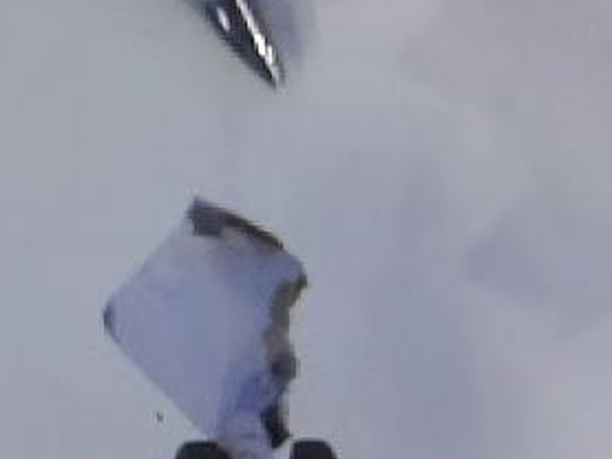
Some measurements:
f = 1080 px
**Tell me the distance between the camera and pixel (288,146).
[A] 4.4 centimeters
[B] 8.8 centimeters
[C] 17.4 centimeters**
[C] 17.4 centimeters

**What's nearer the camera in this picture, pixel (582,411) or pixel (85,47)?
[A] pixel (85,47)
[B] pixel (582,411)**
[A] pixel (85,47)

**Estimate the distance from the camera to pixel (434,25).
[A] 9.5 centimeters
[B] 16.6 centimeters**
[B] 16.6 centimeters

**Depth of pixel (129,212) from the viewer?
[A] 3.5 centimeters
[B] 6.0 centimeters
[C] 10.4 centimeters
[D] 17.8 centimeters**
[D] 17.8 centimeters

**Distance from camera to pixel (518,113): does it exceed 37 centimeters?
[A] No
[B] Yes**
[A] No

**Can you tell how far pixel (78,365) is from the camera?
[A] 19.0 centimeters
[B] 35.2 centimeters**
[A] 19.0 centimeters

